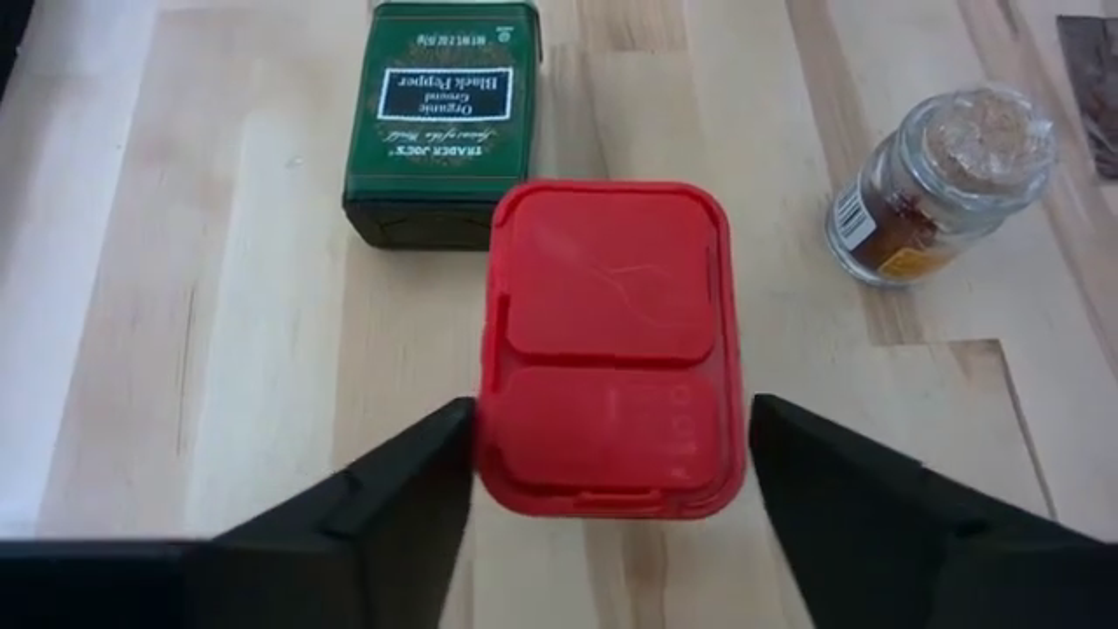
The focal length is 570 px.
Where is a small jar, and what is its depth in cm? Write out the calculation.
Pixel: (956, 172)
Opposite edges: (900, 129), (979, 238)
Size in the image = √((979 - 900)² + (238 - 129)²) = 135 px
True size ≈ 3.7 cm
Depth = focal length × true size / size in the image = 570 × 3.7 / 135 = 15.6 cm
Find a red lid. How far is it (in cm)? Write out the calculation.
Pixel: (612, 413)
Opposite edges: (610, 516), (617, 184)
Size in the image = √((617 - 610)² + (516 - 184)²) = 332 px
True size ≈ 6.2 cm
Depth = focal length × true size / size in the image = 570 × 6.2 / 332 = 10.6 cm
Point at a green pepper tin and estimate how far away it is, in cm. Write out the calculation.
Pixel: (444, 123)
Opposite edges: (357, 114), (531, 133)
Size in the image = √((531 - 357)² + (133 - 114)²) = 175 px
True size ≈ 5.6 cm
Depth = focal length × true size / size in the image = 570 × 5.6 / 175 = 18.2 cm
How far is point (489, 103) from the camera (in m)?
0.181
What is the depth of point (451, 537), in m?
0.088
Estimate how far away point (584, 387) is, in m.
0.099
